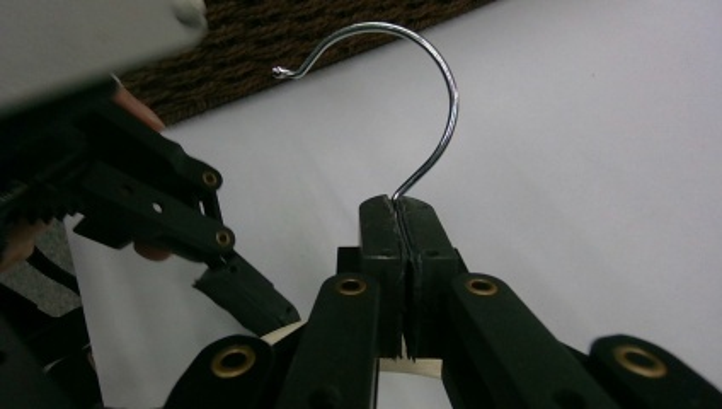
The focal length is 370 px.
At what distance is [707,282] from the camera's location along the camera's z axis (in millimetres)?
178

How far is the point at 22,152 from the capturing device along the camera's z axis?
9.3cm

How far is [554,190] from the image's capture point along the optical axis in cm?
20.5

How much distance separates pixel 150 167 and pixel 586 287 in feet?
0.64

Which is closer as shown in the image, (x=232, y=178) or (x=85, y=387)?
(x=85, y=387)

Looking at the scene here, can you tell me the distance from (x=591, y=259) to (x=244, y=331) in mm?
174

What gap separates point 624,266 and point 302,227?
164 millimetres

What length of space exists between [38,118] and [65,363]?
130 millimetres

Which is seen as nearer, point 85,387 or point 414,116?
point 85,387

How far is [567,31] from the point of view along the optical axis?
0.27m

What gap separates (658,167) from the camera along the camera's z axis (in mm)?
210

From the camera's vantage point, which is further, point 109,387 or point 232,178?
point 232,178

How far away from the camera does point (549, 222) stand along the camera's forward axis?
0.20m

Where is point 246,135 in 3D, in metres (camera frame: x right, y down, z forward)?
(-0.071, -0.042, 0.229)

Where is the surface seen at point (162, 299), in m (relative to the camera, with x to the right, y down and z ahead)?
(-0.097, 0.047, 0.181)

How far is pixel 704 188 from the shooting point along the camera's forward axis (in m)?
0.20

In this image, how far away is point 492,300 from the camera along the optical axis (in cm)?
6.7

